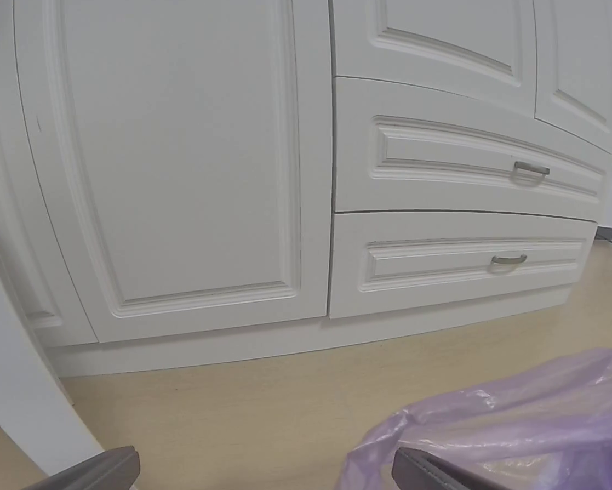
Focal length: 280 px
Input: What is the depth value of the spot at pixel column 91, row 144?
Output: The camera is 29.8 centimetres from the spot at pixel column 91, row 144.
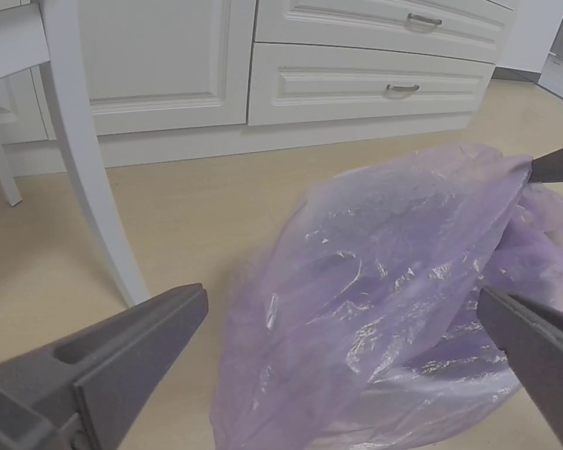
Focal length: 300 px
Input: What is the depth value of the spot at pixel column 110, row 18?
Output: The camera is 38.6 centimetres from the spot at pixel column 110, row 18.
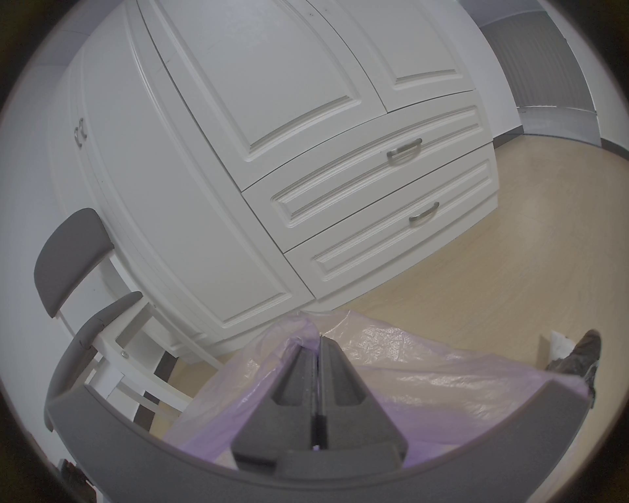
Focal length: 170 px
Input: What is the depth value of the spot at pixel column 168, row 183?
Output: The camera is 32.5 centimetres from the spot at pixel column 168, row 183.
